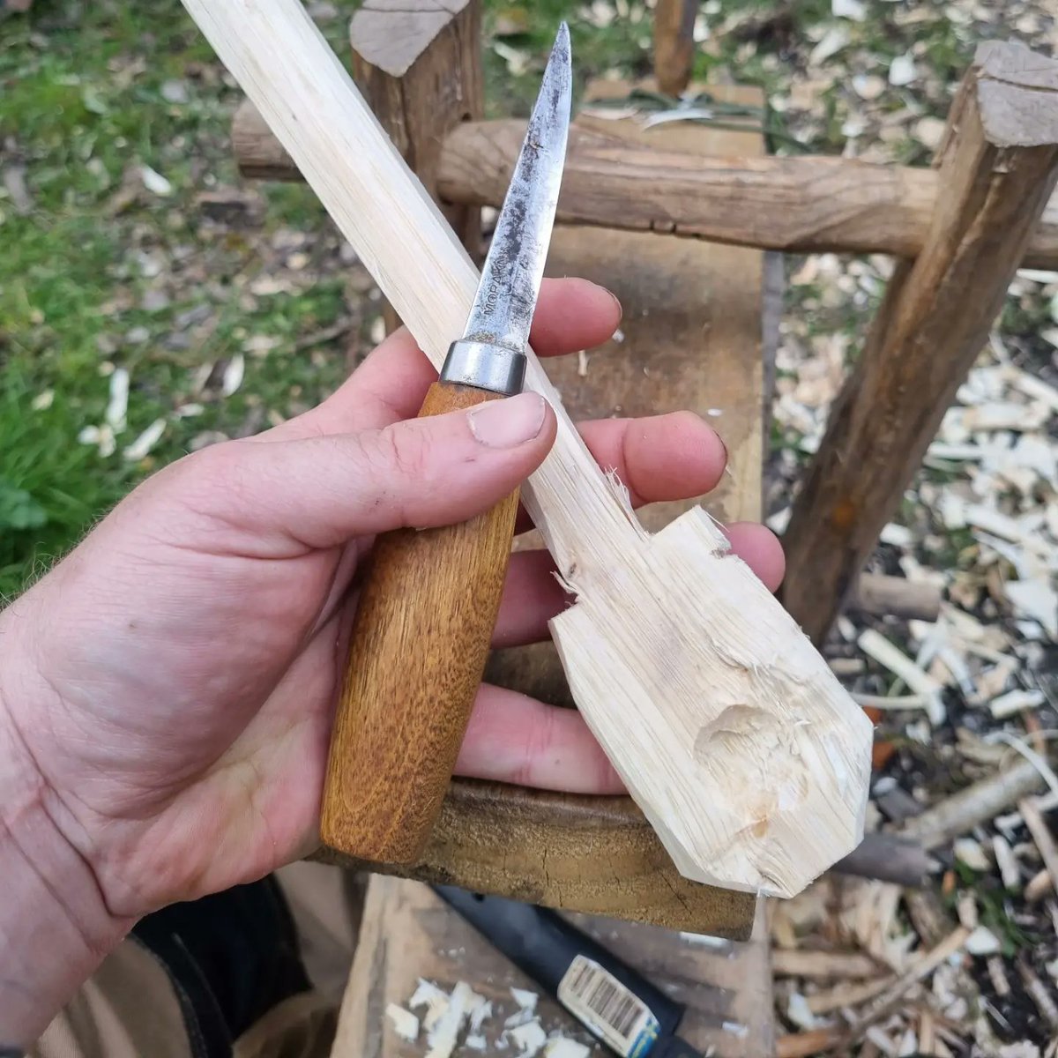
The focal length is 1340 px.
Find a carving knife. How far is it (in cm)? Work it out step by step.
Location: (448, 562)
Edge pixels: (371, 860), (568, 35)
Span in pixels = √((568 − 371)² + (860 − 35)²) = 848 px
True span ≈ 17.4 cm
Distance = focal length × true span ÷ span in pixels = 1340 × 17.4 ÷ 848 = 27.5 cm
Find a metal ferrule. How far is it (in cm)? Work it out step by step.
Location: (485, 367)
Edge pixels: (444, 360), (525, 375)
Span in pixels = √((525 − 444)² + (375 − 360)²) = 82 px
True span ≈ 1.7 cm
Distance = focal length × true span ÷ span in pixels = 1340 × 1.7 ÷ 82 = 27.8 cm
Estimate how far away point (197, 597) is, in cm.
28.2
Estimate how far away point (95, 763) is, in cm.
28.6
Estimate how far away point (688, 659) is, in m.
0.285
